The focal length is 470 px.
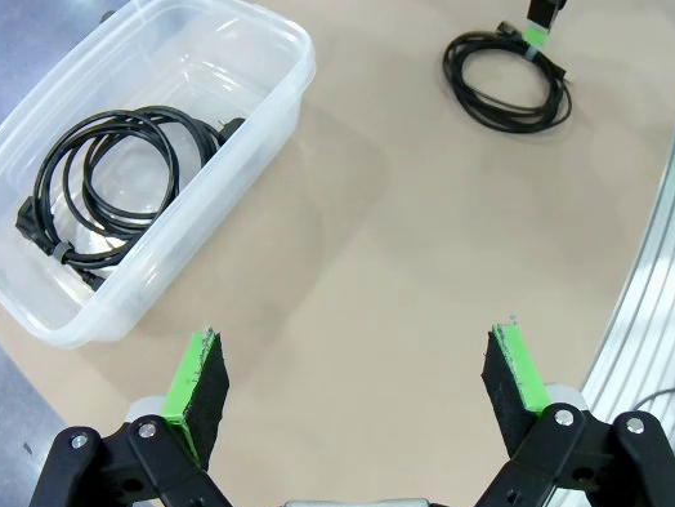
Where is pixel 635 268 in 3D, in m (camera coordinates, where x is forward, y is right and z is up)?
(0.592, 0.439, -0.023)

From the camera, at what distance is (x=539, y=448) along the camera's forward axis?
3.38 inches

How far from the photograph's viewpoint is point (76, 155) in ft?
1.423

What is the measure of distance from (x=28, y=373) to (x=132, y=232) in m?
0.182

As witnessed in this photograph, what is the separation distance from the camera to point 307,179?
456 mm

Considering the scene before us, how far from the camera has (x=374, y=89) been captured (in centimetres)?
49.5

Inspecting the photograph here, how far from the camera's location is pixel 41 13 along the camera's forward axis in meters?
1.745

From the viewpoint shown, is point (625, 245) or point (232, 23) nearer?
point (232, 23)

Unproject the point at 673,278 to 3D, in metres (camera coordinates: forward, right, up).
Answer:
(0.590, 0.517, -0.038)

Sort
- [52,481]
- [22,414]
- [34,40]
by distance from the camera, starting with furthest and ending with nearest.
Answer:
[34,40] > [22,414] > [52,481]

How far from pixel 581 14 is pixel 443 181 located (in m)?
0.393

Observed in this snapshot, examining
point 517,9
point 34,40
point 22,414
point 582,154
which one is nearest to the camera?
point 582,154

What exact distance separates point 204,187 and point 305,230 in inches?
5.01

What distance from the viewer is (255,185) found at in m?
0.453

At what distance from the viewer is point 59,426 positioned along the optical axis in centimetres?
118.8

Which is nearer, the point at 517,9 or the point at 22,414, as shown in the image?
the point at 517,9

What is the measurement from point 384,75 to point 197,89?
0.689ft

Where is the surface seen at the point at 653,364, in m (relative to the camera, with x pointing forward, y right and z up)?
(0.547, 0.450, -0.159)

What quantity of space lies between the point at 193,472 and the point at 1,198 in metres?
0.424

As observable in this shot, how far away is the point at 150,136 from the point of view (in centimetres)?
41.9

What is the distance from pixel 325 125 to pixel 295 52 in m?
0.106

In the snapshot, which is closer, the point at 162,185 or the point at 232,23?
the point at 232,23

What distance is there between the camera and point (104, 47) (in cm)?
38.8
